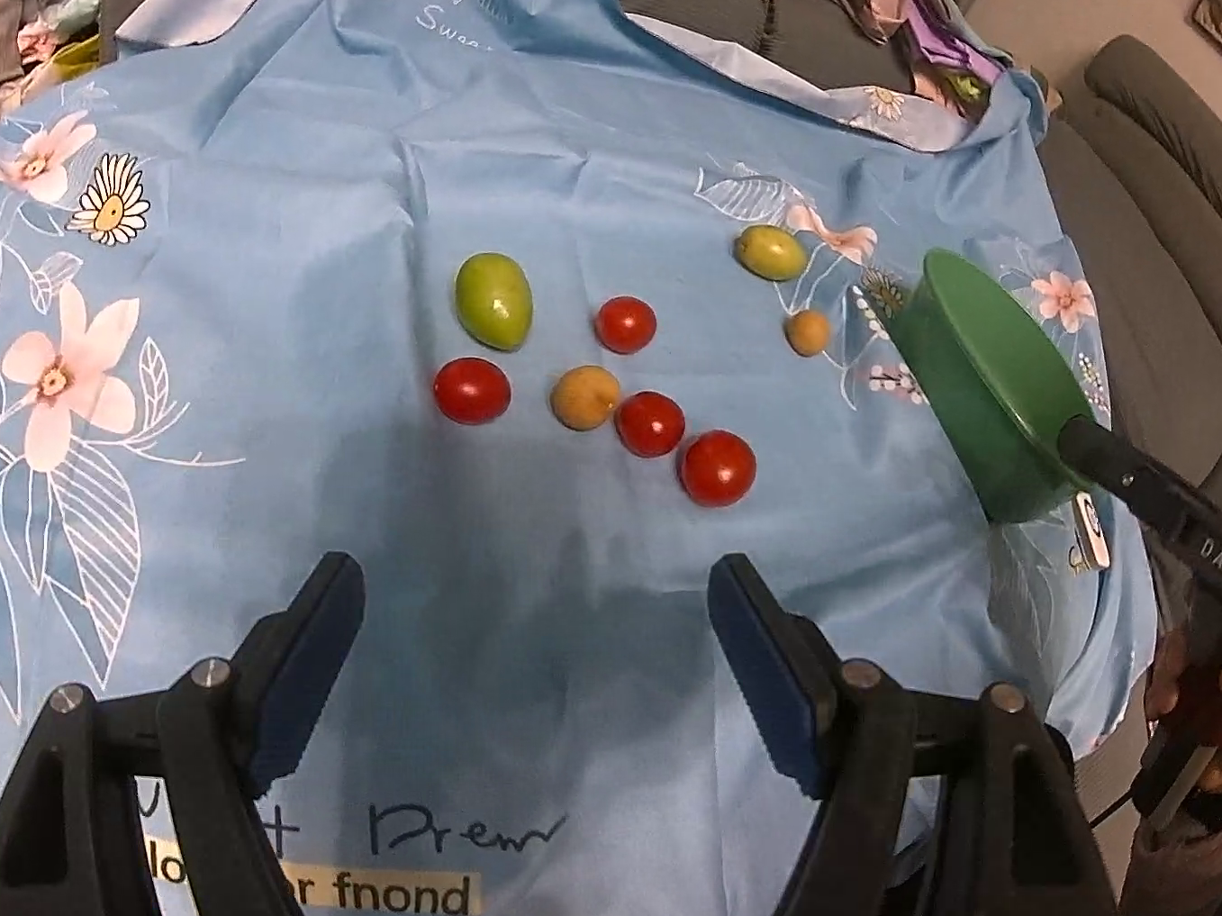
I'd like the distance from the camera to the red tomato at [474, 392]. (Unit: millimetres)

approximately 205 mm

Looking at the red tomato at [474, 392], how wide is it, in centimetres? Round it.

approximately 3 cm

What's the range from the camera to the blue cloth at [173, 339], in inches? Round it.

approximately 8 in

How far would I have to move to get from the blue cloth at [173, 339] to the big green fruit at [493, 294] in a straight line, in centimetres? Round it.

approximately 14 cm

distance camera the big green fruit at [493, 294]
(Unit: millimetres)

approximately 226 mm

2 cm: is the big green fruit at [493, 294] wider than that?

yes

